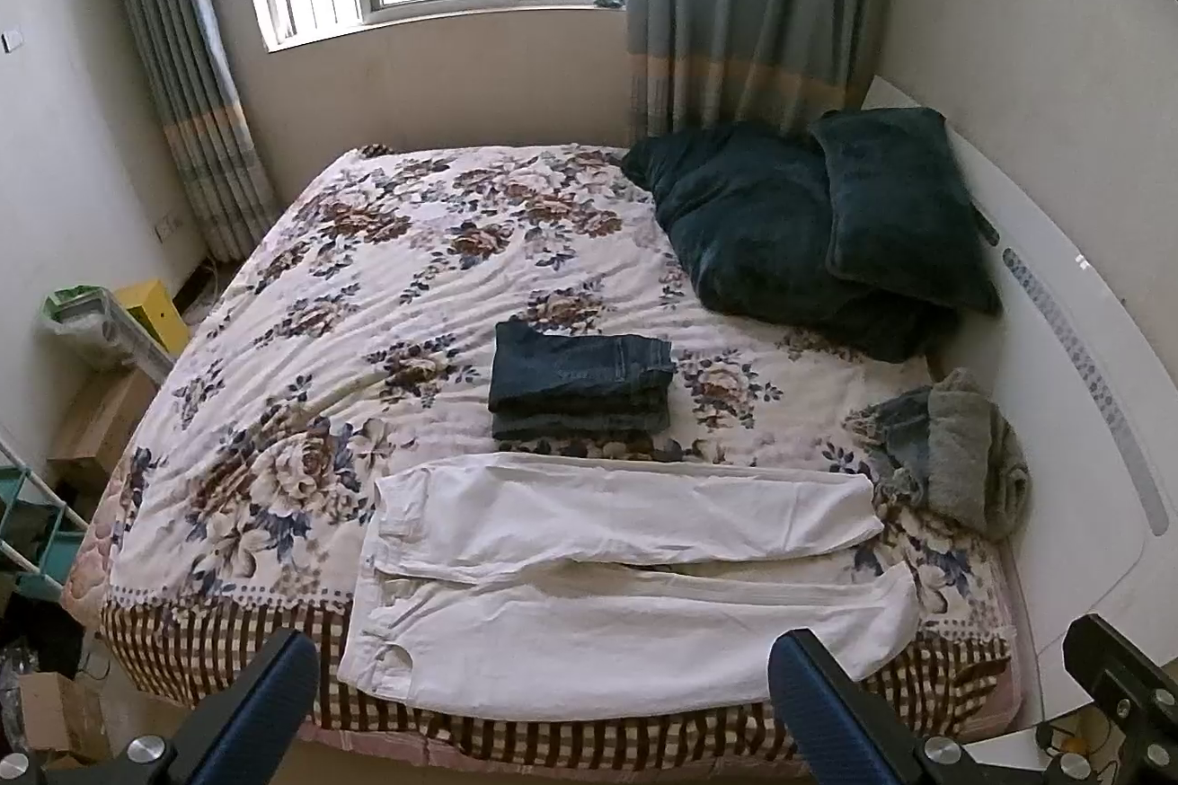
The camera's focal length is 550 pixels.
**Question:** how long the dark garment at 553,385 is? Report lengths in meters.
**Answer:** 0.305 m

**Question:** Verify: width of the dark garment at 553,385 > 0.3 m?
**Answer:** no

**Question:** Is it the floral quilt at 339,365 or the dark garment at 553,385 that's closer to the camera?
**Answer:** the dark garment

